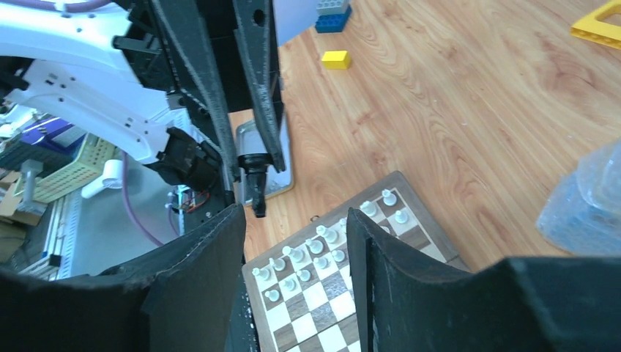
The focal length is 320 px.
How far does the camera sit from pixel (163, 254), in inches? ~3.5in
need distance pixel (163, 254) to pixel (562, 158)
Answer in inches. ~18.6in
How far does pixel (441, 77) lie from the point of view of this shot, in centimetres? ~52.1cm
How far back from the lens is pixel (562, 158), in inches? ~15.4in
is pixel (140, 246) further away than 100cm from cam No
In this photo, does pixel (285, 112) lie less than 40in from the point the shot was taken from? Yes
